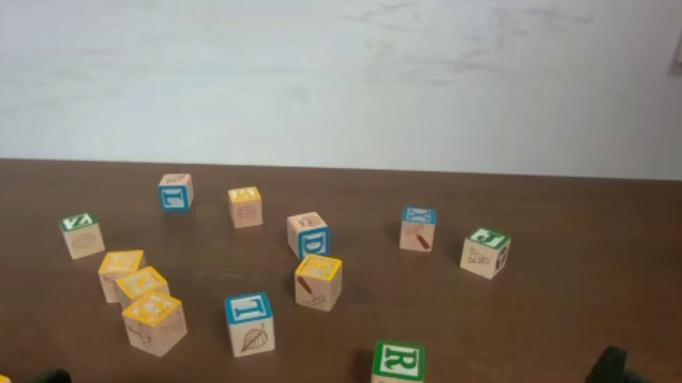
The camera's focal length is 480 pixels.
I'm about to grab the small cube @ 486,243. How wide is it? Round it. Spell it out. Four centimetres
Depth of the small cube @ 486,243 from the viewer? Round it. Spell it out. Forty-one centimetres
